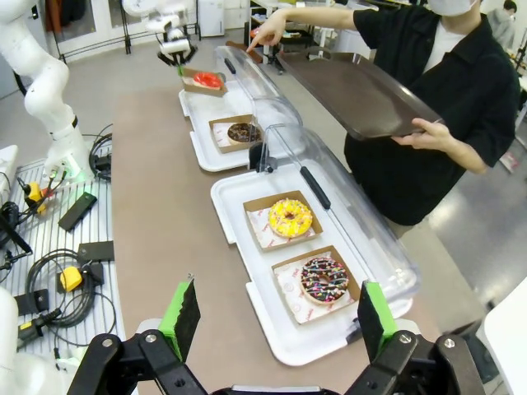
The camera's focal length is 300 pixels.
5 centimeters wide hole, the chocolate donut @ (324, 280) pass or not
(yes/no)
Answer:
No
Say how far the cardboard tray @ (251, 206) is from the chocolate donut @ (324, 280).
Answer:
Somewhere around 23.7 centimeters.
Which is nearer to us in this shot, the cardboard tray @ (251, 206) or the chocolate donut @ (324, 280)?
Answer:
The chocolate donut is nearer the lens.
